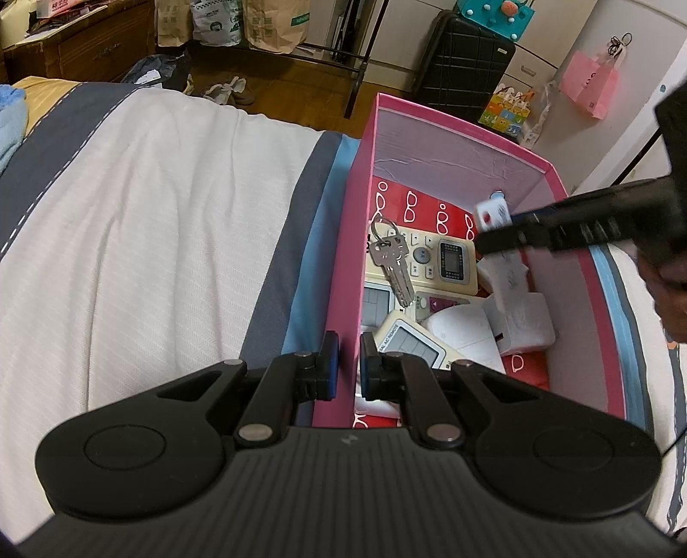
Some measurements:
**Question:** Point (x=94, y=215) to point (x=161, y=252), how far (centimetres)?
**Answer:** 9.6cm.

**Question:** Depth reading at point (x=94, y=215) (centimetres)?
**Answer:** 23.9cm.

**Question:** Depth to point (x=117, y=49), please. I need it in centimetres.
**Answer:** 53.4cm.

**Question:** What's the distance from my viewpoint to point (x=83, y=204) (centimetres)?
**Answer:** 24.1cm.

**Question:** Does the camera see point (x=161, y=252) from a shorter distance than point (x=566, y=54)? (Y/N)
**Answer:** Y.

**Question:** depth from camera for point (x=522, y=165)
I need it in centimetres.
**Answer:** 29.7cm.

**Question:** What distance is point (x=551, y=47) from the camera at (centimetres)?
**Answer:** 114.0cm.

